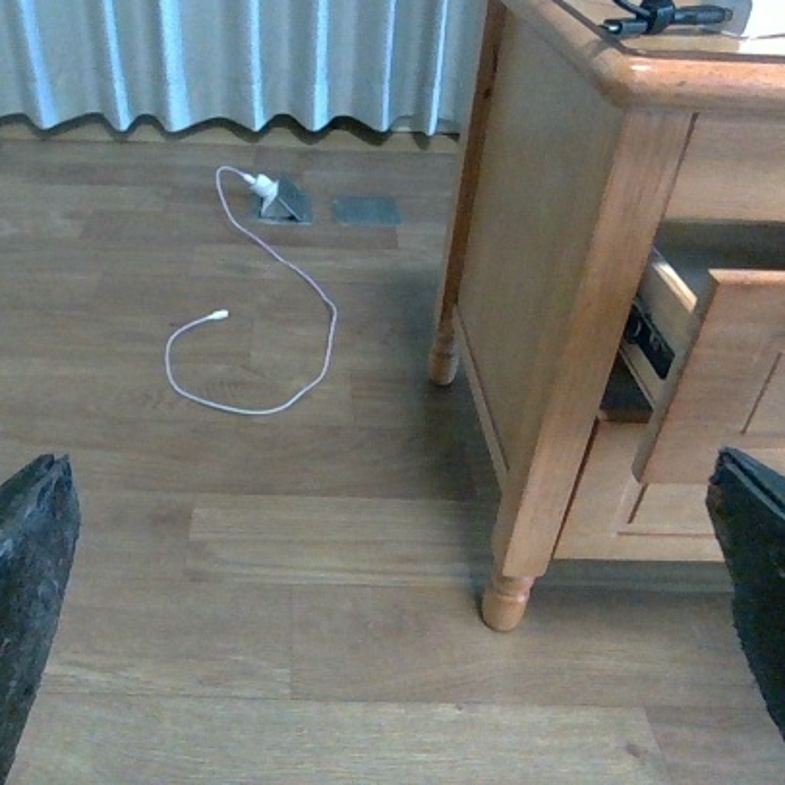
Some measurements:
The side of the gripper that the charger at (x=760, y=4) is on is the right.
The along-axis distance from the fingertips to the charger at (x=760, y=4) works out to 36.0 cm.
